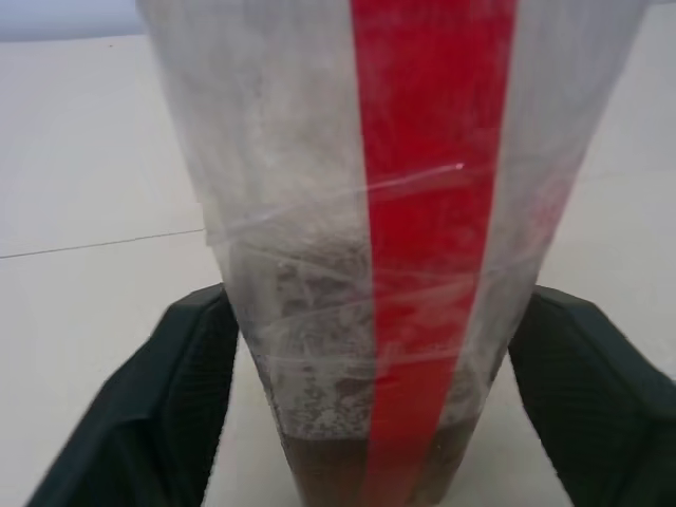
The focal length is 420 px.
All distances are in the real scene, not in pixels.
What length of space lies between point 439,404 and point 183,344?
4.4 cm

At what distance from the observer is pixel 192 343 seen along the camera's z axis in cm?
6.8

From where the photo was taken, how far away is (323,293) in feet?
0.200

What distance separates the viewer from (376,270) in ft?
0.191

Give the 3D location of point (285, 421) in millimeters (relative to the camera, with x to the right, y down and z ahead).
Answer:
(-10, 31, 77)

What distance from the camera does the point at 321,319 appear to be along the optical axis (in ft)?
0.205

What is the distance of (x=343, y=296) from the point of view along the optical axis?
0.060 m

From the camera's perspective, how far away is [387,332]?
6.2cm

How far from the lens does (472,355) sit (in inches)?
2.75

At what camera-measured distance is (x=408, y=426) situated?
74 millimetres

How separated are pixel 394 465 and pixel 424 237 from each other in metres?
0.050

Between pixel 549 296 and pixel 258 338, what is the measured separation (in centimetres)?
5.4

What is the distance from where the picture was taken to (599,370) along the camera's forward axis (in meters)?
0.063

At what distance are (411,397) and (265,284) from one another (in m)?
0.030

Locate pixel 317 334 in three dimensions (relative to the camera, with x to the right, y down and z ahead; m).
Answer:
(-0.004, 0.012, 0.063)

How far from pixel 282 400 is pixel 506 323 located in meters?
0.042

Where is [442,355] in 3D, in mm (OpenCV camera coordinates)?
(16, 16, 65)
